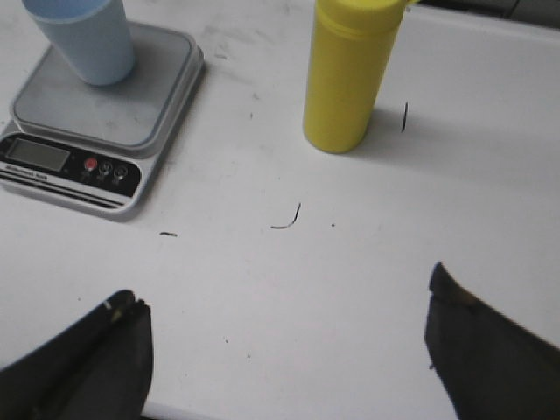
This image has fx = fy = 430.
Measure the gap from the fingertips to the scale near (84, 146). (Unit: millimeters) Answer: 344
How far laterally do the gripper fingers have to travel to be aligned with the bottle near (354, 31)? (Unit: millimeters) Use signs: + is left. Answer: -46
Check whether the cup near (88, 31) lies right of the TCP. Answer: No
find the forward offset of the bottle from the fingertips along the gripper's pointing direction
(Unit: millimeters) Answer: 208
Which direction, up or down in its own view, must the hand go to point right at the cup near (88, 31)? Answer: up
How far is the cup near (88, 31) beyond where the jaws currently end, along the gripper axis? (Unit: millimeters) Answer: 265
